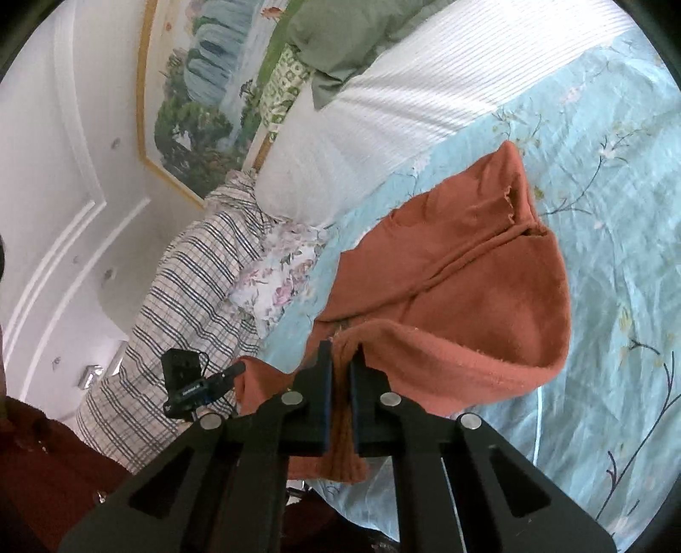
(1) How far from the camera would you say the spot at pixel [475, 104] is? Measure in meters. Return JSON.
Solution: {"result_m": 0.398}
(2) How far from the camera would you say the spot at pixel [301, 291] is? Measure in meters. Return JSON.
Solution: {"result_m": 0.836}
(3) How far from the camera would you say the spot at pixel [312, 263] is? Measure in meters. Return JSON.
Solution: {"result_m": 0.887}
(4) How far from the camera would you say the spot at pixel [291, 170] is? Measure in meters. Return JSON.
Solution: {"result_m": 0.782}
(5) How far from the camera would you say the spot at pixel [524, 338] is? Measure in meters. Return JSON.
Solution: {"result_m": 0.152}
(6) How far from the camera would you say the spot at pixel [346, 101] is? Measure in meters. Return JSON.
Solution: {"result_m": 0.526}
